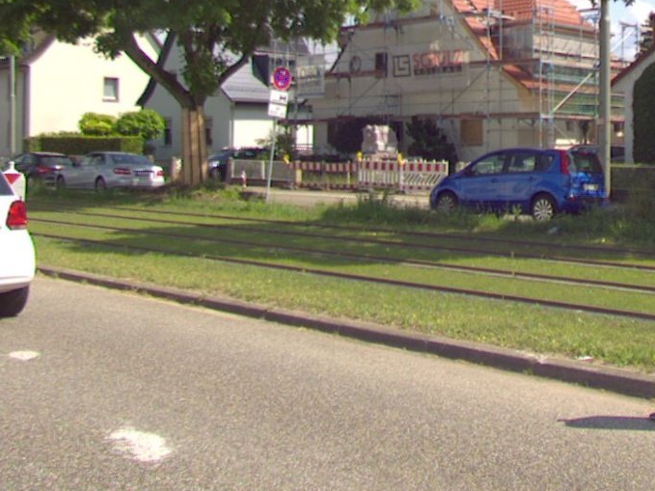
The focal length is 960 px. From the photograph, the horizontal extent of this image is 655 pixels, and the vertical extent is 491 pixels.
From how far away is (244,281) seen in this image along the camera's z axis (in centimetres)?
1118

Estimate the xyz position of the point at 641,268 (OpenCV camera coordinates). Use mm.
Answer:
(3892, 320, 11680)

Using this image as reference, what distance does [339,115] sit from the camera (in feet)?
146

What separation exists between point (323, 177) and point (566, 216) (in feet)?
60.0

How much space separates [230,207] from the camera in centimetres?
2382

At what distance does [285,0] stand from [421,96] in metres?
11.3

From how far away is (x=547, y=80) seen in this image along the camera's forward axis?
34.6 metres

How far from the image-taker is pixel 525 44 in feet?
122

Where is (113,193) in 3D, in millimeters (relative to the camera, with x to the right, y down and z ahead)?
(-6538, -1675, 31811)

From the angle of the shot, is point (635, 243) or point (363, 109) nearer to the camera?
point (635, 243)

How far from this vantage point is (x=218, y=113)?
51908 mm

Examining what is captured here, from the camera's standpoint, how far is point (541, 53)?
36196mm

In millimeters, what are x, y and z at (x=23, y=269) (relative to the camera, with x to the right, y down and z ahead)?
(-2160, 138, 7565)

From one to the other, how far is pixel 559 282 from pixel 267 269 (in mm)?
3732

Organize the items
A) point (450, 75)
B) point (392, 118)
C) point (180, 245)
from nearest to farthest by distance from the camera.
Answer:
point (180, 245), point (450, 75), point (392, 118)

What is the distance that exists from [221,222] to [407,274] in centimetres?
991

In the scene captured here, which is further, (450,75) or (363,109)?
(363,109)

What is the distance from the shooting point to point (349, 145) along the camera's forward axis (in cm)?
4004

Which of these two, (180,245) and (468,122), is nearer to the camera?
(180,245)

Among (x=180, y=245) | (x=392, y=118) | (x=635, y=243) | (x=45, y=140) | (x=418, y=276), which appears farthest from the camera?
(x=45, y=140)

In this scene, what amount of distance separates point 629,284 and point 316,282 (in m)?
3.55

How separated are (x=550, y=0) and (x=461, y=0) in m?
3.95

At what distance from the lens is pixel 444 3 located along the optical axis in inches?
1529
